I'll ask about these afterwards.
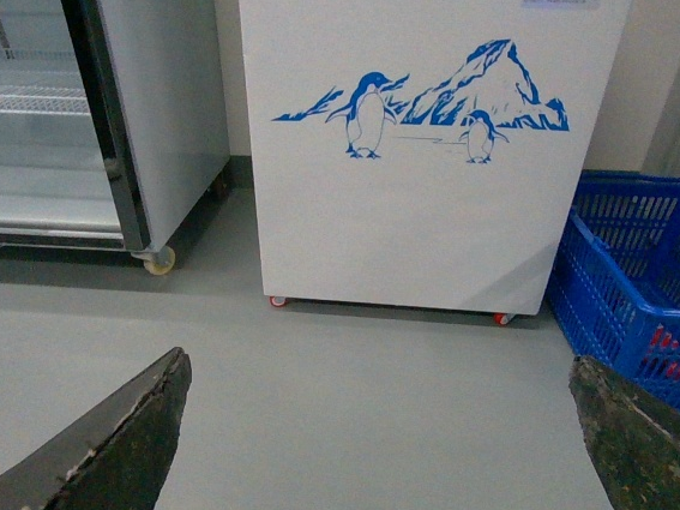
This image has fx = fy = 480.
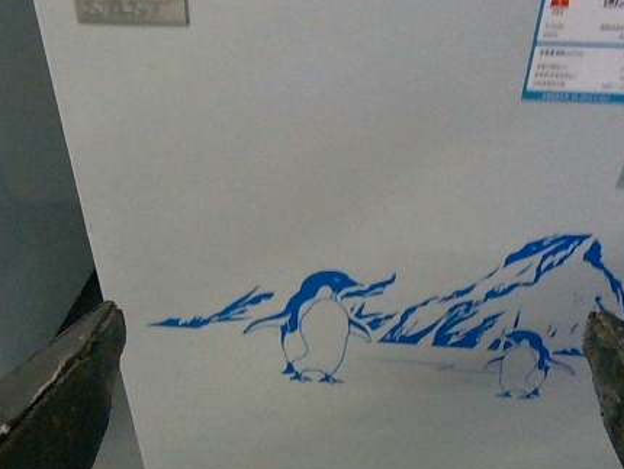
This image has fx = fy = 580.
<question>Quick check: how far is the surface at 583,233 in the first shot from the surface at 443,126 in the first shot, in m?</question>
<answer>around 0.321 metres</answer>
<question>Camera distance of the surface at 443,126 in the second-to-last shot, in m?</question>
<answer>around 0.682 metres</answer>
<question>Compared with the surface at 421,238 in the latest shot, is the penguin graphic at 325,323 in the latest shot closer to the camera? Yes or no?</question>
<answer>no</answer>
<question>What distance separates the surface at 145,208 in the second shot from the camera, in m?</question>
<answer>around 0.414 metres</answer>
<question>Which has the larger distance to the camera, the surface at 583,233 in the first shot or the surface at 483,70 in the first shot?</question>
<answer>the surface at 583,233 in the first shot</answer>
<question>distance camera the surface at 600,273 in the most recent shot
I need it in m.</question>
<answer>around 0.410 metres</answer>
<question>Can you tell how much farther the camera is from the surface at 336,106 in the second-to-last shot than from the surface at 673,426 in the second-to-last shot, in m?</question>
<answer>around 0.609 metres</answer>
